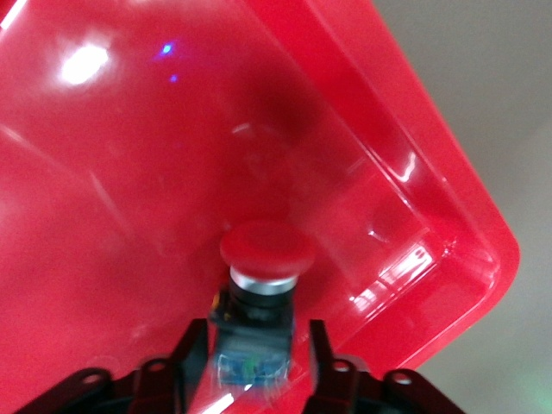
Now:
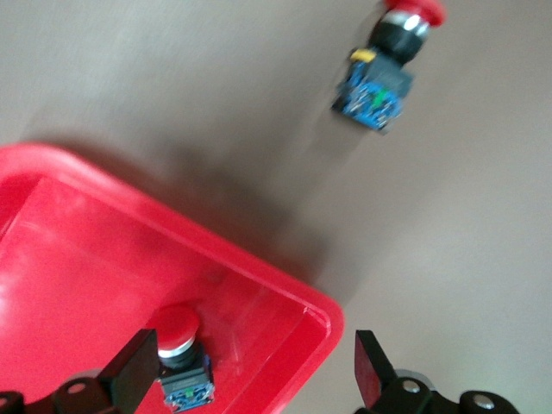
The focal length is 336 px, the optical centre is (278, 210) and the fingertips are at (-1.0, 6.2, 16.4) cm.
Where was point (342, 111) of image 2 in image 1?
out of view
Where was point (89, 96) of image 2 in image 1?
out of view
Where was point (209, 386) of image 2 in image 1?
[285, 361]
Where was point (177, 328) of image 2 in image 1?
[280, 249]
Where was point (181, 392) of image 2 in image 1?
[242, 356]
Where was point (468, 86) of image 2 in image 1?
out of view
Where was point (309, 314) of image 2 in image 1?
[453, 260]
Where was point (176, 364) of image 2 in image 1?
[256, 309]
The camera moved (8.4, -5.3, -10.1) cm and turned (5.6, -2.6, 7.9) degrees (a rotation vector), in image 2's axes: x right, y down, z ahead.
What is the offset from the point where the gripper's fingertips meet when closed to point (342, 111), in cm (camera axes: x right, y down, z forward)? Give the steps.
In image 1: out of view, so can't triangulate
Depth: about 21.6 cm
Right of the camera = (x - centre x) * depth / focal length = (342 - 278) * 21.6 / 336 = 4.1 cm
Down from the camera = (y - centre y) * depth / focal length = (111 - 210) * 21.6 / 336 = -6.4 cm
From the fingertips = (right, down, depth) - fingertips = (4.1, -6.4, 21.6) - (-1.0, 6.2, 16.4) = (5.1, -12.6, 5.2) cm
If I closed now, would that point be between the fingertips? no
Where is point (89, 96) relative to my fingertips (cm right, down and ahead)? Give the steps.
In image 1: out of view, so can't triangulate
Depth: about 19.1 cm
Right of the camera: about -10.9 cm
Down from the camera: about -6.6 cm
From the fingertips = (right, down, depth) - fingertips = (-10.9, -6.6, 19.1) - (-1.0, 6.2, 16.4) = (-9.9, -12.8, 2.7) cm
If I closed now, would that point be between the fingertips? no
